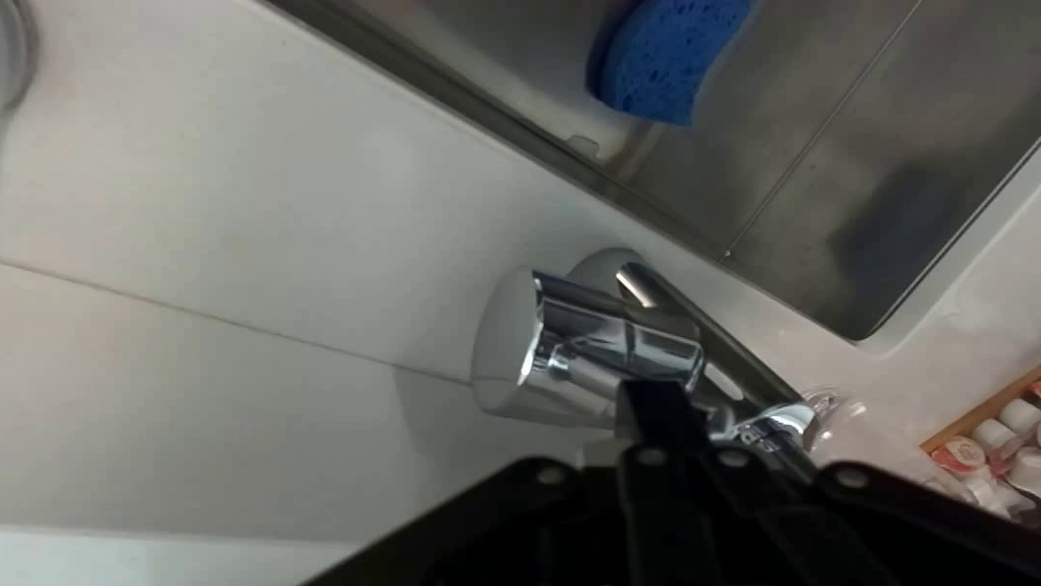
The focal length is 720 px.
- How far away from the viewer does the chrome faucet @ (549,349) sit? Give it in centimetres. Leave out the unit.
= 21.2
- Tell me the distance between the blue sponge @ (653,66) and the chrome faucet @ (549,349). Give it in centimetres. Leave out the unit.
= 30.6
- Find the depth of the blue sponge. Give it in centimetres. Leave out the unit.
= 44.9
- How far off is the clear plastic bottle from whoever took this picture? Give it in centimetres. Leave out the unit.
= 46.5
